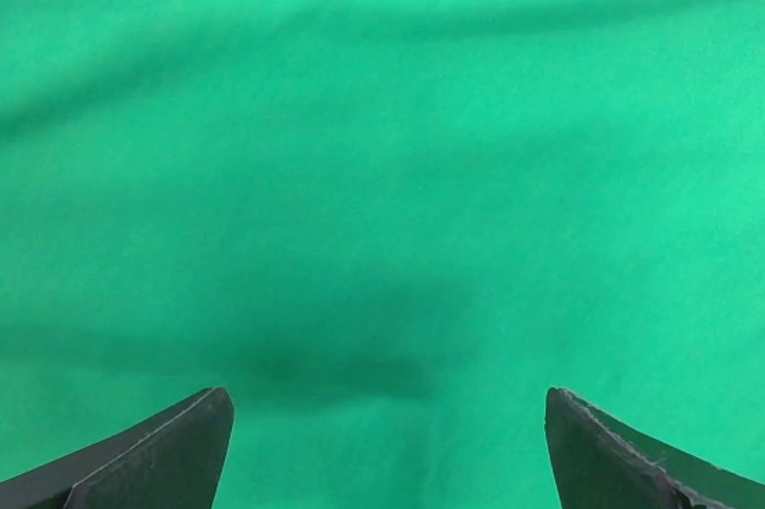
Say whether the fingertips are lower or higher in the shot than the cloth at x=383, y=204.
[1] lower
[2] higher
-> [1] lower
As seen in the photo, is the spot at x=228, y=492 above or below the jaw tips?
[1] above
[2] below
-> [2] below
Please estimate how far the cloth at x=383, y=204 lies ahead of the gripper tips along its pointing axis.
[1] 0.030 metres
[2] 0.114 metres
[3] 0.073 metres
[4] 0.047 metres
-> [3] 0.073 metres
